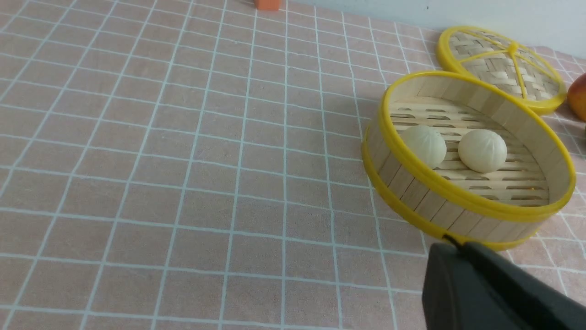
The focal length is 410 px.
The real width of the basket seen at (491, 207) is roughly 20cm.
